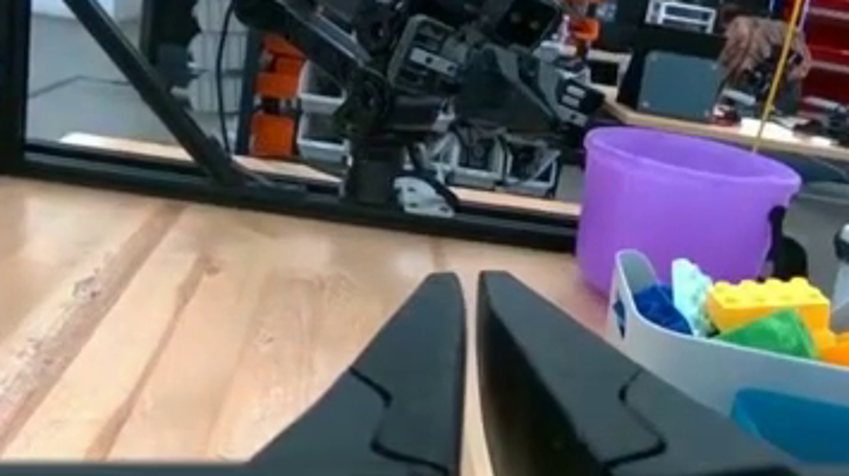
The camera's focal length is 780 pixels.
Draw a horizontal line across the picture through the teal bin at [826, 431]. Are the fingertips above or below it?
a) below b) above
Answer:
b) above
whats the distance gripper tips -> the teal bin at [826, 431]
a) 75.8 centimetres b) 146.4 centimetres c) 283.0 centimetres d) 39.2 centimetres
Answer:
d) 39.2 centimetres
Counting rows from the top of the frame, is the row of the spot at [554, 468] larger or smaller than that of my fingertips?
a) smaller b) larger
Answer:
b) larger
